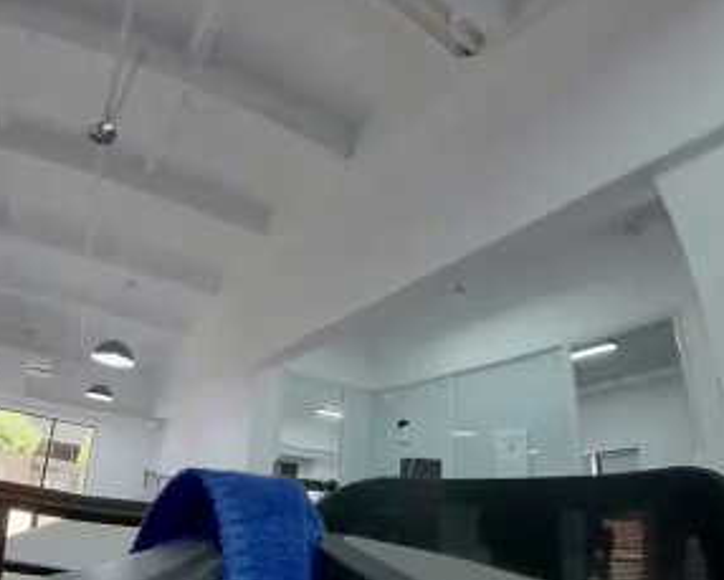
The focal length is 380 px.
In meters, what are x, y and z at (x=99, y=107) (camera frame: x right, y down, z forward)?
(-2.093, -1.636, 2.655)

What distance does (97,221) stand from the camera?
12.024 feet

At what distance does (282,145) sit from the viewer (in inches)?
125.32

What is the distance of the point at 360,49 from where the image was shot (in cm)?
242.6

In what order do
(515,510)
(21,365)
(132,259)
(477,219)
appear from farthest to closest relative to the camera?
(21,365) > (132,259) > (477,219) > (515,510)

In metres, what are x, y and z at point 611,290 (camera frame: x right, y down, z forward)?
(2.060, -0.050, 3.052)

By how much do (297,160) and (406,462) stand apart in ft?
8.69

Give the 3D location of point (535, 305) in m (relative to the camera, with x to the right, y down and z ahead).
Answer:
(1.596, 0.110, 3.530)

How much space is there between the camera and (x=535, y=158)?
5.490 feet

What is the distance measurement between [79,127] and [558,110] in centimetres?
357.8

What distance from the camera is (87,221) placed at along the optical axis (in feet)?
12.03

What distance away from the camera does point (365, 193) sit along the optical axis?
270.0 centimetres

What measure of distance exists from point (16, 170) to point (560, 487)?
4667mm

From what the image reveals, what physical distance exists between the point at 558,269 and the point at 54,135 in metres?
4.77

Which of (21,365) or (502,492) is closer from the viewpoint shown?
(502,492)

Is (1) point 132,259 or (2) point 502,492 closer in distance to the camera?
(2) point 502,492

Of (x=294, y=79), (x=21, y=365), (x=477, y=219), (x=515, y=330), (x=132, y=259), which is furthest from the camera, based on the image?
(x=21, y=365)

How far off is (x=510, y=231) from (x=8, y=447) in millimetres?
7377

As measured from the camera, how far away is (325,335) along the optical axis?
9.106ft

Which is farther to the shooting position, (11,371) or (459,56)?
(11,371)

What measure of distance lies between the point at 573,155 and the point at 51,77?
3532mm

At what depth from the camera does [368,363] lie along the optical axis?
185.26 inches

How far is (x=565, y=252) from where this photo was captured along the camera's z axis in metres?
3.44
